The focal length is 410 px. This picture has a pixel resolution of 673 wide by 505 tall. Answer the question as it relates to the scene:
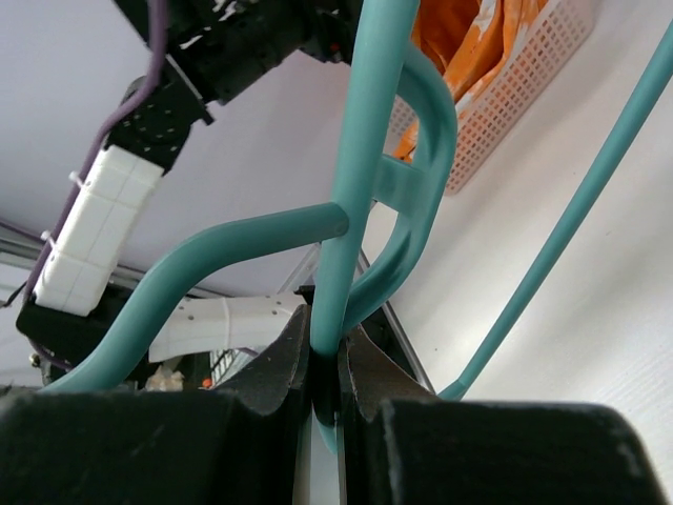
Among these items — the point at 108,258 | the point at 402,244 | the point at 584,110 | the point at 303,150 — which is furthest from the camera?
the point at 303,150

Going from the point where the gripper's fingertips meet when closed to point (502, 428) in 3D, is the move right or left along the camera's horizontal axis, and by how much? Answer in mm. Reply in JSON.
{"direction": "right", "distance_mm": 17}

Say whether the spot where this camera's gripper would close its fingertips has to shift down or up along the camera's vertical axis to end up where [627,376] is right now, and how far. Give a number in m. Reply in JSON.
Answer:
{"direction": "down", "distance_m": 0.088}

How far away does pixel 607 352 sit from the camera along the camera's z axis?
15.14 inches

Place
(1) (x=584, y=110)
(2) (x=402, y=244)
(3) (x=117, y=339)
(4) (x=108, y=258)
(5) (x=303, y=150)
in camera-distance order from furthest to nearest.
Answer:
(5) (x=303, y=150) → (1) (x=584, y=110) → (4) (x=108, y=258) → (2) (x=402, y=244) → (3) (x=117, y=339)

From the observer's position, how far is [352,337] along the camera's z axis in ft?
0.359

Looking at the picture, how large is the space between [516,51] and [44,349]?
576mm

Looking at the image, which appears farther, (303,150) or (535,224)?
(303,150)

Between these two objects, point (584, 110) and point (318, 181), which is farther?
point (318, 181)

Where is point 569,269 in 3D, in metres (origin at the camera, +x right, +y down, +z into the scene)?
(0.249, 0.015, 0.436)

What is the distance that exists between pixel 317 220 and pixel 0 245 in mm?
810

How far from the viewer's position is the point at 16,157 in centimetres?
62.2

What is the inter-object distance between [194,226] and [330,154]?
0.293 meters

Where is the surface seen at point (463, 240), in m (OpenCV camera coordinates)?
(0.175, -0.022, 0.567)

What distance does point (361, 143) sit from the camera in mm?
82

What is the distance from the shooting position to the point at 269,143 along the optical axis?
2.362ft

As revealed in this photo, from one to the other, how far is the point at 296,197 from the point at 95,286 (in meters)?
0.451

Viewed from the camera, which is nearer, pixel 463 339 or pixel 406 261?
pixel 406 261

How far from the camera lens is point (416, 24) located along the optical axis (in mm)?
461

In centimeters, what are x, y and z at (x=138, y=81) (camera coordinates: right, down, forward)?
(-17.5, -15.4, 35.9)

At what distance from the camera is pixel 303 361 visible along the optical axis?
0.094 meters

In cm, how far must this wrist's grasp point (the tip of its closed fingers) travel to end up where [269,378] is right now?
6.7

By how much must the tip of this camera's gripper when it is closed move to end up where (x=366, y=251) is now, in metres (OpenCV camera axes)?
(0.057, -0.028, 0.590)

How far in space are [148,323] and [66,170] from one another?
2.319ft

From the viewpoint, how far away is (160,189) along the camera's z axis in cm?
72.0

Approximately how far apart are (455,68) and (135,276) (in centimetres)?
65.8

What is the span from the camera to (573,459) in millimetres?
31
